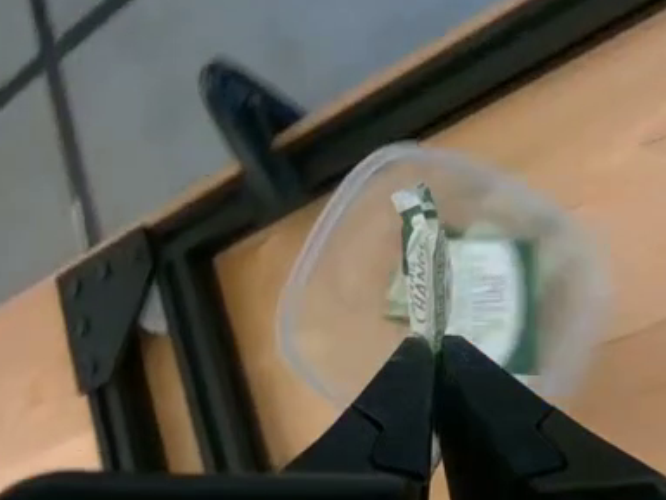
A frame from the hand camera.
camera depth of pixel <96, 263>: 267 mm
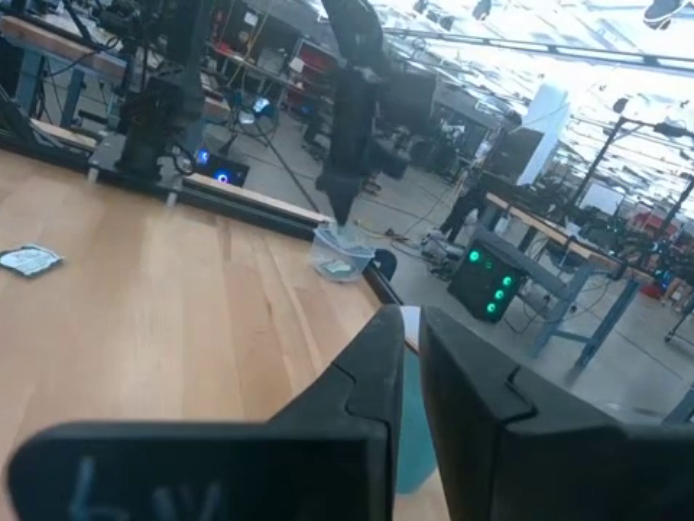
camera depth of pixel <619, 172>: 3775 mm
